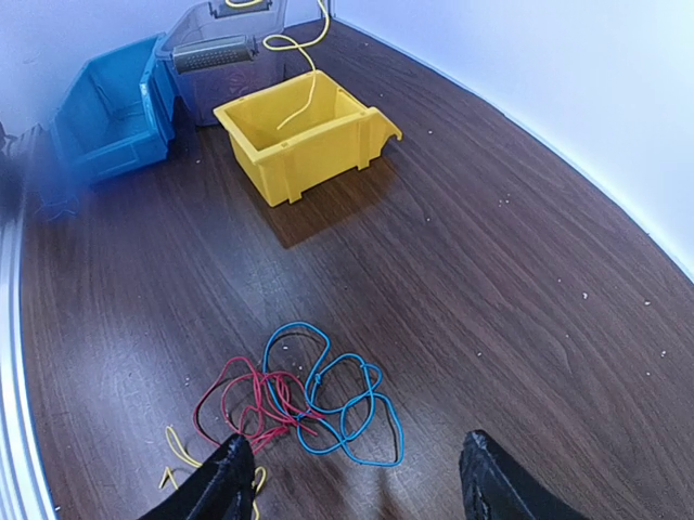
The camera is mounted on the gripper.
**Question:** How far off are the gripper fingertips from the yellow bin at pixel x=338, y=134? In centimetres, please. Format: JSON
**Answer:** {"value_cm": 32.1}

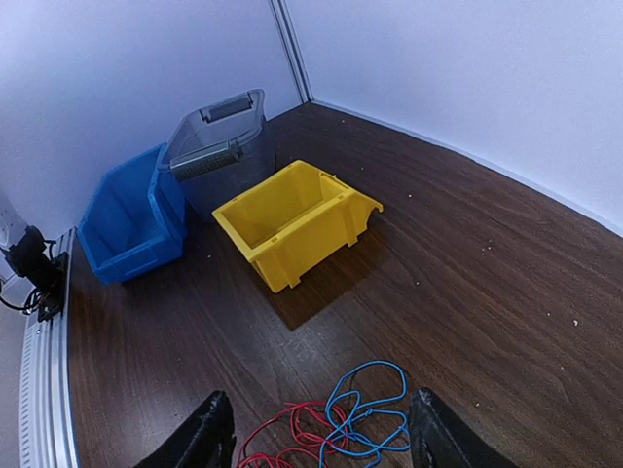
**Question:** How far off are the gripper fingertips from the yellow bin at pixel x=279, y=246? In centimetres, please. Format: JSON
**Answer:** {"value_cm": 26.0}

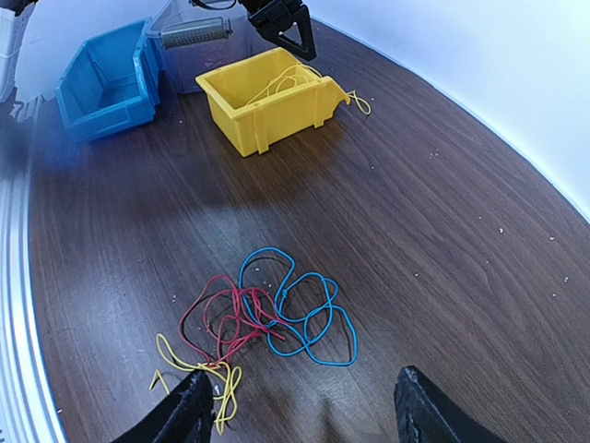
**Question:** How far off are the gripper fingertips from the yellow bin at pixel x=254, y=114? In centimetres, please. Format: JSON
**Answer:** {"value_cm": 31.0}

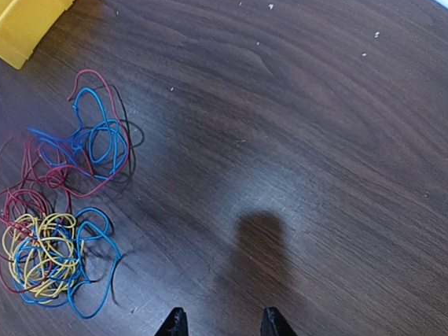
**Question:** How far off are the gripper fingertips from the yellow bin at pixel x=14, y=20? In centimetres, please. Format: JSON
**Answer:** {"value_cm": 38.8}

